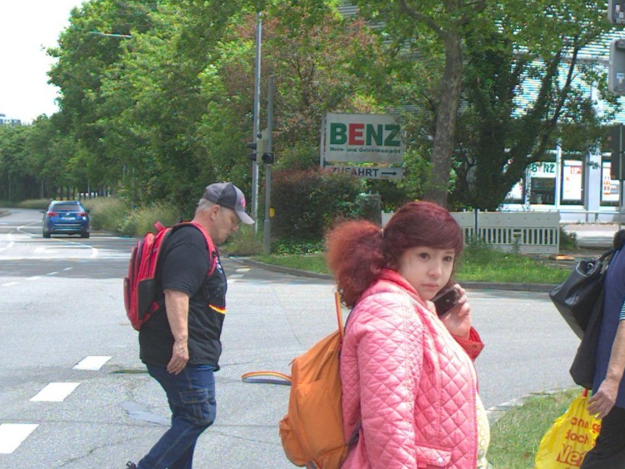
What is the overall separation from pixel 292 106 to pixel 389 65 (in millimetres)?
2783

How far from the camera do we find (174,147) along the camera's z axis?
246ft

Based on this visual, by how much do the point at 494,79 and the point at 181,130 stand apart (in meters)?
23.0

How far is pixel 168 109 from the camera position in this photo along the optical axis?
70.7 metres

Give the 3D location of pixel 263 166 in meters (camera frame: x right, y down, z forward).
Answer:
(-1.35, -1.84, 59.20)

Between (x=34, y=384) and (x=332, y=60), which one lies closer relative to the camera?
(x=34, y=384)

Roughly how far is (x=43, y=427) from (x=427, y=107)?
136ft

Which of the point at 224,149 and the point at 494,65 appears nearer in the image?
the point at 494,65

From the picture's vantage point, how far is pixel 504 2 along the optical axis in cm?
4654

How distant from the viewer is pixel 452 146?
53.7 metres

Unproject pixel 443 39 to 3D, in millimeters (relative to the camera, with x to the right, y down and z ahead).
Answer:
(3122, -4625, 51610)

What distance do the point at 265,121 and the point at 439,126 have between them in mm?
7310

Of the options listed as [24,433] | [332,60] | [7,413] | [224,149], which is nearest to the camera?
[24,433]

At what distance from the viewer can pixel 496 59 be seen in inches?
2142

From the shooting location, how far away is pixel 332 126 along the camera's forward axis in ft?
191

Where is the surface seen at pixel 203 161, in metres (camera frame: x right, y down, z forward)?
(-3.79, -2.53, 74.55)

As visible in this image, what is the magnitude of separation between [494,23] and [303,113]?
10.5 metres

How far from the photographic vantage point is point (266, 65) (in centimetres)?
6166

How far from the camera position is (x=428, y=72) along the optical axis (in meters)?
50.4

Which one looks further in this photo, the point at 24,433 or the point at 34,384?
the point at 34,384

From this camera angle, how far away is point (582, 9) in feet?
150

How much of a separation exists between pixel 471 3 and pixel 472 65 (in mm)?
1347

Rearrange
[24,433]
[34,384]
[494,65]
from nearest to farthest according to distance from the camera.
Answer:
[24,433] → [34,384] → [494,65]
